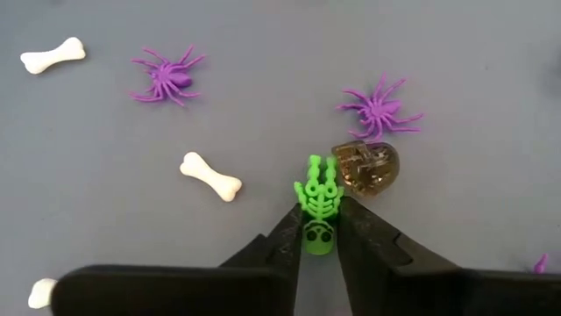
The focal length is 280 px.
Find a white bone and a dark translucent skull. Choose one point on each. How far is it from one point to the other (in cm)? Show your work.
White bone: at (210, 175), depth ≈ 10.9 cm
Dark translucent skull: at (366, 167), depth ≈ 10.1 cm
Gap in the image plane ≈ 5.7 cm
Depth gap = 10.9 - 10.1 = 0.8 cm
Distance = √(gap in the image plane² + depth gap²) = √(5.7² + 0.8²) = 5.8 cm
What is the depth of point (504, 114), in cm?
11.4
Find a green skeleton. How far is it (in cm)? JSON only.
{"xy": [319, 209], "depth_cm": 9.7}
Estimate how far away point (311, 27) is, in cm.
12.6
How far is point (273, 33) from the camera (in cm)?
12.6
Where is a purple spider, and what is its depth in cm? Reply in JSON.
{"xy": [378, 107], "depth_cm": 11.4}
